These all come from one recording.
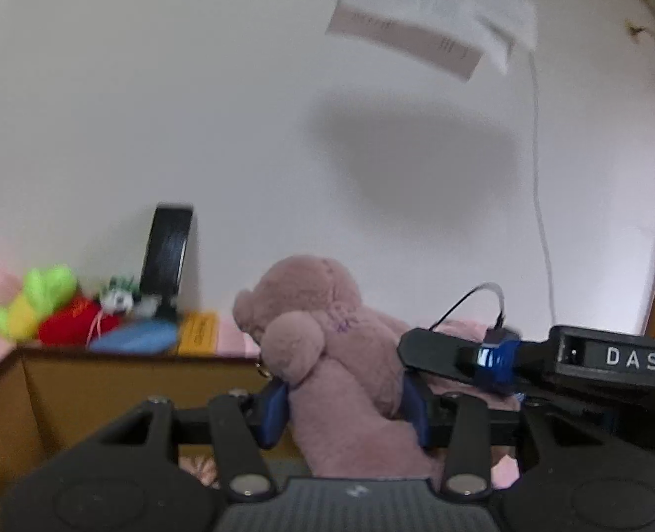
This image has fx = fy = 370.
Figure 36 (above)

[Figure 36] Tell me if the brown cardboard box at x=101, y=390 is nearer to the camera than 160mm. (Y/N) N
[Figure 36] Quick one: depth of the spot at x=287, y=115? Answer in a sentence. I'd say 623mm.
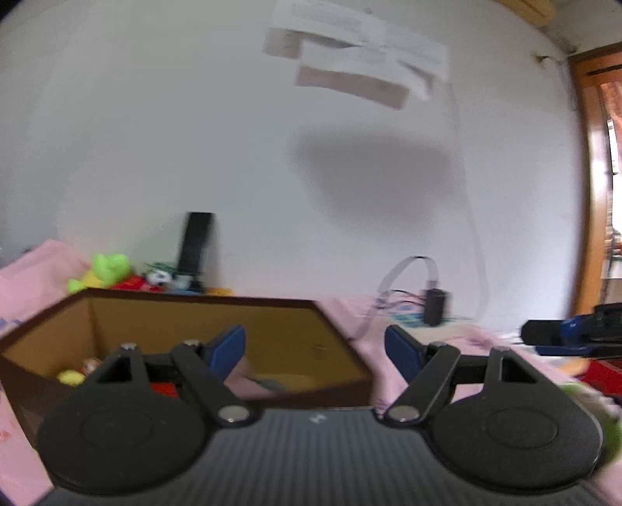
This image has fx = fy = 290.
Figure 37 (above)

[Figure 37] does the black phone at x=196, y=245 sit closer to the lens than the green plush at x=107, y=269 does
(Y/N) N
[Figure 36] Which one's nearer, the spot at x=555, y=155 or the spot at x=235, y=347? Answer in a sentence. It's the spot at x=235, y=347.
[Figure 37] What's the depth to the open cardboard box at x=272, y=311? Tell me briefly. Around 351mm.
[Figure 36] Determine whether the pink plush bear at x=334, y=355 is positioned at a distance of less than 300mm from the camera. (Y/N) Y
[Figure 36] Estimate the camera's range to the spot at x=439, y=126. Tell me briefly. 687mm, roughly.
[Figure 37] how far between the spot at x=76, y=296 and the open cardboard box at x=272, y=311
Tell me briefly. Looks like 260mm.
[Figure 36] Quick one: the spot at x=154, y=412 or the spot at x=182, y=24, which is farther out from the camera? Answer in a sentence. I'd go with the spot at x=182, y=24.
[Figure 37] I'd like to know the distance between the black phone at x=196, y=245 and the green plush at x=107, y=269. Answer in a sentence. My estimate is 227mm.
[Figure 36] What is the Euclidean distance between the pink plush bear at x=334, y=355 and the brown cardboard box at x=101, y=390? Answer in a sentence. I'd say 235mm.
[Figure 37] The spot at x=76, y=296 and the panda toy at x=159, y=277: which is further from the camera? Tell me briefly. the panda toy at x=159, y=277
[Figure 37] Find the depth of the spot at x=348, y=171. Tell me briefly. Looks like 732mm.
